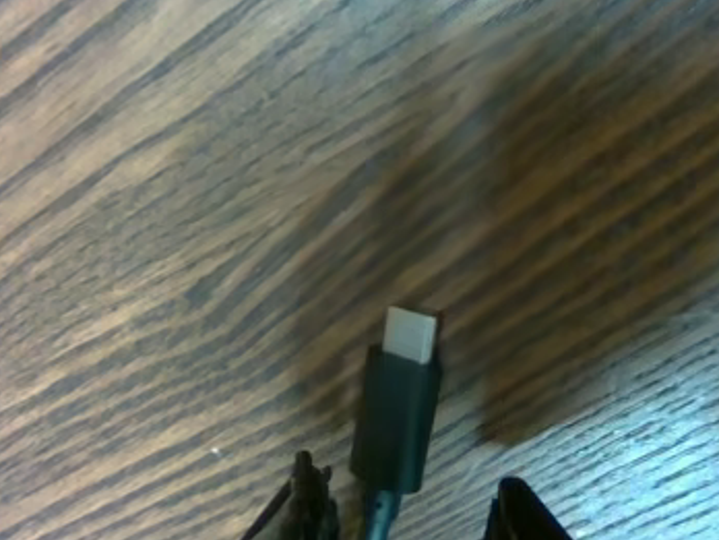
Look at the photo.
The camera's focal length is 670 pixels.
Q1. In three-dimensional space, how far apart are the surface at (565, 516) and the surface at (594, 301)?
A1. Just about 1.5 inches.

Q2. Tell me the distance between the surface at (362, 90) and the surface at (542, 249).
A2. About 1.3 inches, straight-line.

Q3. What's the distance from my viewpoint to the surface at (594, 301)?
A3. About 3.7 inches from the camera.

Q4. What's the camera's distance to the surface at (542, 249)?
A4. It's about 3.7 inches away.

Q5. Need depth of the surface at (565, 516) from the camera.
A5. It's roughly 4.2 inches from the lens.

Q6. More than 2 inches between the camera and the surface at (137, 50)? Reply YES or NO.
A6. YES

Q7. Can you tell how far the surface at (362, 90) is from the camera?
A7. 3.7 inches from the camera.

